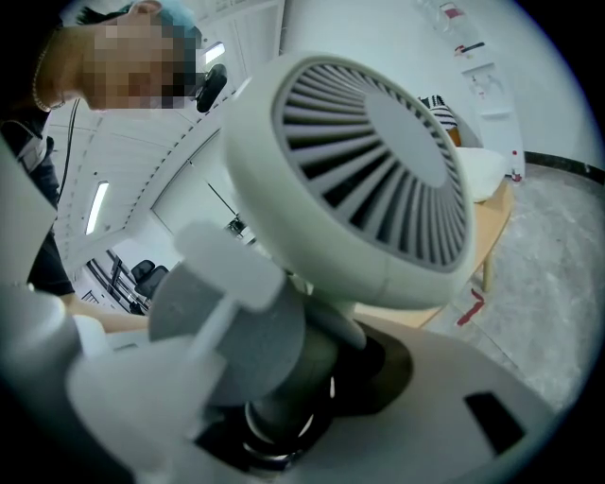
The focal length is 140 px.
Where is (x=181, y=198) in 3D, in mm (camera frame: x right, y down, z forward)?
(-2728, -1027, 2784)

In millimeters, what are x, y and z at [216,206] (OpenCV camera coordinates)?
(-1855, -796, 2982)

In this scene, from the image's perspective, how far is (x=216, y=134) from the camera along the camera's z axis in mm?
2439

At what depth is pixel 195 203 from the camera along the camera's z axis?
288.3 cm

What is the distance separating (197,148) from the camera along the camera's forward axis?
246.1 centimetres

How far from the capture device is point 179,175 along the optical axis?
2.602 m

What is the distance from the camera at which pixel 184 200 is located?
281.9 centimetres

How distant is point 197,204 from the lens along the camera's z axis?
9.502 ft

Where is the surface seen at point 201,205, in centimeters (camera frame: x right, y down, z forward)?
(-221.1, -83.0, 292.3)

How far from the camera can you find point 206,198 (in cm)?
289.3

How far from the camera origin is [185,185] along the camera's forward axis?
8.908ft

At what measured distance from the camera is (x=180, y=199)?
2789 millimetres
